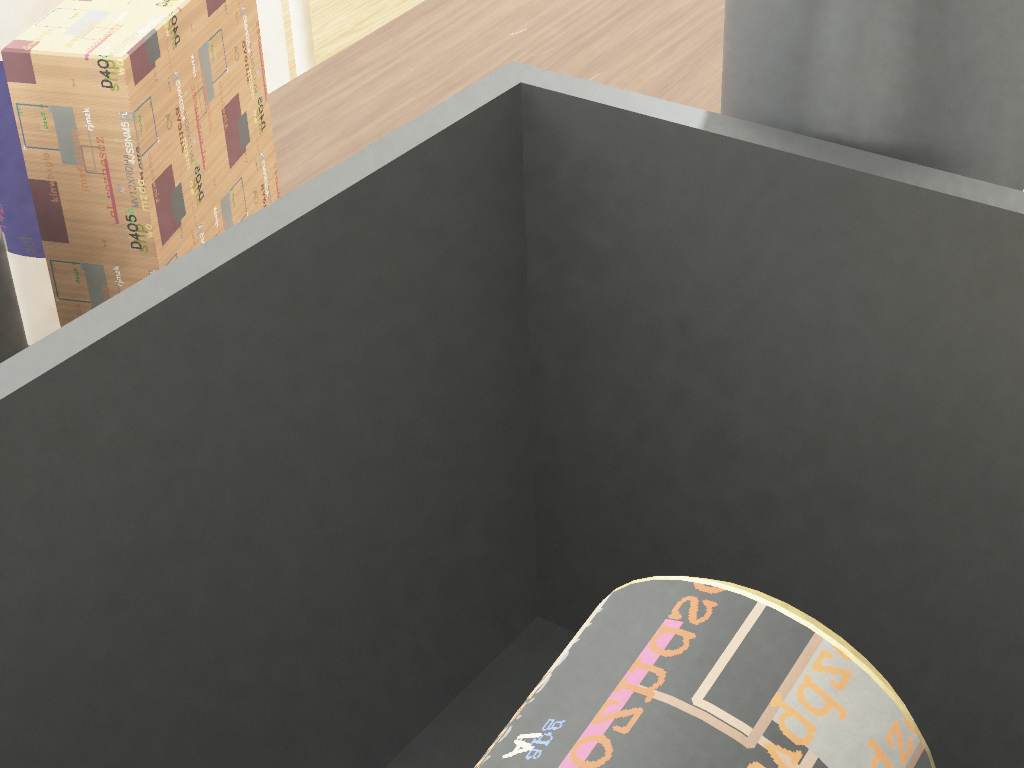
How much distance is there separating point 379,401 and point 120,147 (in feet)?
0.447

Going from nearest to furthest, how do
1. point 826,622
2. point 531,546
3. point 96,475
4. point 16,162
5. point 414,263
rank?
point 96,475 → point 414,263 → point 826,622 → point 531,546 → point 16,162

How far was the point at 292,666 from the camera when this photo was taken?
39.0 centimetres

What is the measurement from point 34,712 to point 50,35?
22.2cm

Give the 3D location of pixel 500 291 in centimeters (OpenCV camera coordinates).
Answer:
(-0.3, -2.3, 41.5)

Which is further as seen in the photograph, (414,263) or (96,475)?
(414,263)

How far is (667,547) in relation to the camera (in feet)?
1.445

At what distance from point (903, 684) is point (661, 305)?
112mm

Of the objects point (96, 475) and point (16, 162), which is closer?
point (96, 475)

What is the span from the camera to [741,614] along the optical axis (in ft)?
0.857

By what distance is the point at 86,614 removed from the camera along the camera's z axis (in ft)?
1.068

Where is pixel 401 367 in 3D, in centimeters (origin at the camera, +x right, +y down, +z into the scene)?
(-2.6, -0.4, 38.9)

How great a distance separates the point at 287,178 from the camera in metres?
0.731

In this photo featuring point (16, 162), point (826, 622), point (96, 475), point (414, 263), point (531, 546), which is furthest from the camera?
point (16, 162)

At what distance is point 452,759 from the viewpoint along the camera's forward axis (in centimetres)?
44.2

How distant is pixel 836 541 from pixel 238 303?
0.159 meters

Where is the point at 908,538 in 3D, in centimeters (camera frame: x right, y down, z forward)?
(9.2, 3.6, 39.1)

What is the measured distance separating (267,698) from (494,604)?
9.3 centimetres

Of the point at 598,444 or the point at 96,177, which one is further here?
the point at 96,177

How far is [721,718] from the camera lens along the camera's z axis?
0.813 feet

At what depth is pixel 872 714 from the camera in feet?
0.840

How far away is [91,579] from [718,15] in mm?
620

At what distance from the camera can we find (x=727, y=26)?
38.4 cm
